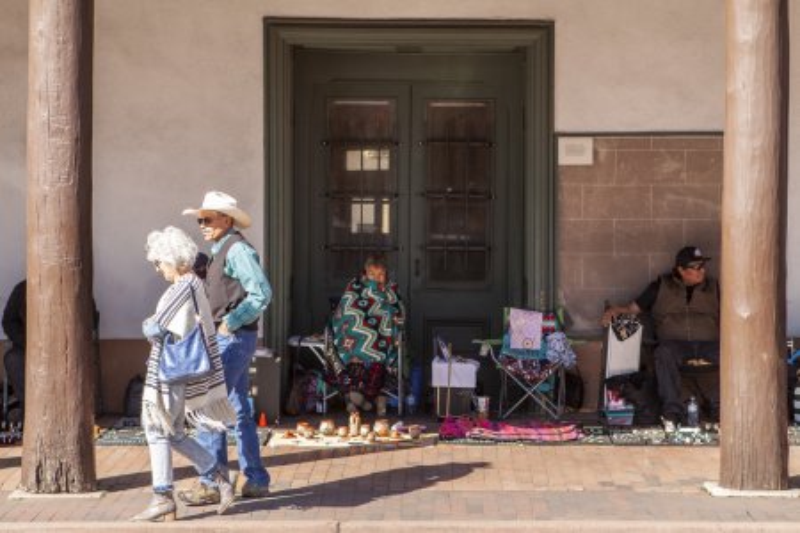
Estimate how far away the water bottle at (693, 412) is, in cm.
1132.0
